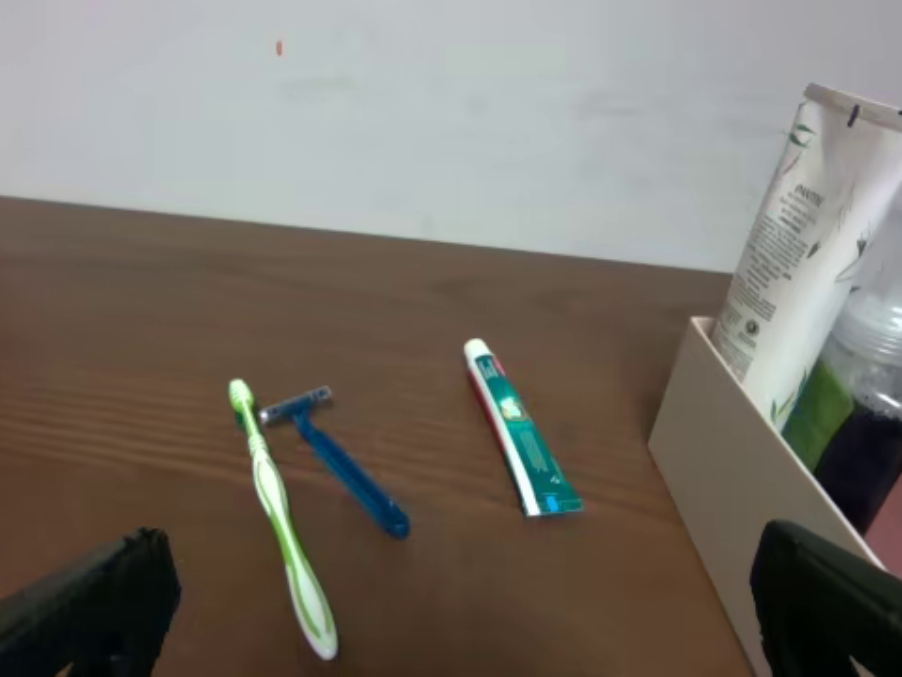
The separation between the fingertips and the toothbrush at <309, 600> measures 187 millimetres.
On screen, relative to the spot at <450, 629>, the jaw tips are higher.
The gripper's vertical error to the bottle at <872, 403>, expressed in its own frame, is 71 millimetres down.
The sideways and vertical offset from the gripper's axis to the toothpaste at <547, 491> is 52 millimetres right and 143 millimetres down.
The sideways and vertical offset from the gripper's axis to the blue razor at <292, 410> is 96 millimetres left and 130 millimetres down.
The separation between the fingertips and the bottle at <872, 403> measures 255 millimetres.
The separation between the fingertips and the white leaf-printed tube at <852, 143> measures 251 millimetres.
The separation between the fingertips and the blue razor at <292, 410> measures 291 millimetres.
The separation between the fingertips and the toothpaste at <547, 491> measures 240 millimetres.
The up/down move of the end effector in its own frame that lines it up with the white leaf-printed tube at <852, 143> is 35 millimetres up.
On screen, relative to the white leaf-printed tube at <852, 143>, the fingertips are lower.
